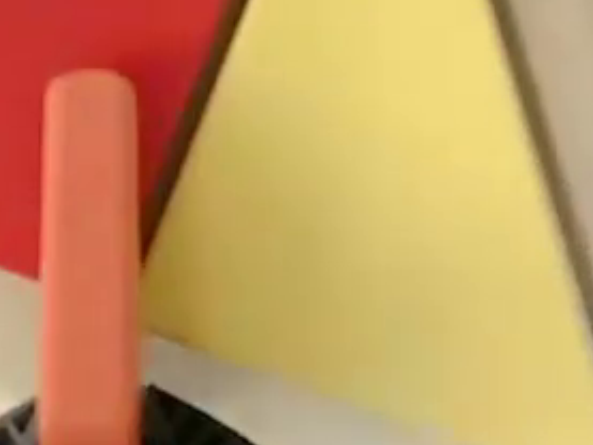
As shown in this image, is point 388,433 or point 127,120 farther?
point 388,433

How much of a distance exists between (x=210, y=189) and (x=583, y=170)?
42mm

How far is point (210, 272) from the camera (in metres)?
0.113

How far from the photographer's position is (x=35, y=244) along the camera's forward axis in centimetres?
10.7

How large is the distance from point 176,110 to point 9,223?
23 millimetres

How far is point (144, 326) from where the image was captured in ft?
0.374

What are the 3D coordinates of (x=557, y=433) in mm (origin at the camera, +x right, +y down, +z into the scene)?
(32, 27, 125)

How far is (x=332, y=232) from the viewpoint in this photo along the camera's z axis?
11.3 centimetres

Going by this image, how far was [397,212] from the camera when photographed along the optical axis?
114 millimetres

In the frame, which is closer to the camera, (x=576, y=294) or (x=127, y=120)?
(x=127, y=120)

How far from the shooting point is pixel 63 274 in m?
0.094

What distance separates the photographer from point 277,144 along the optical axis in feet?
0.360

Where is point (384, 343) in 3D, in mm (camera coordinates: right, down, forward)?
(11, 15, 118)

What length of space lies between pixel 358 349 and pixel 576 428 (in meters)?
0.030

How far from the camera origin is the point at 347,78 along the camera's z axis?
10.9cm

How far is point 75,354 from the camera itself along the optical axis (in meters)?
0.092

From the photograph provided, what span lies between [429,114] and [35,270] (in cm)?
4.8

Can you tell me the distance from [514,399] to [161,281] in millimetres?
46

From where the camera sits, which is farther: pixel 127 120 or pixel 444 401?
pixel 444 401

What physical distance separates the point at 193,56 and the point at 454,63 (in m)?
0.028

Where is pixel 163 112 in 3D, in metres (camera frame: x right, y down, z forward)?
(-0.014, -0.012, 0.105)
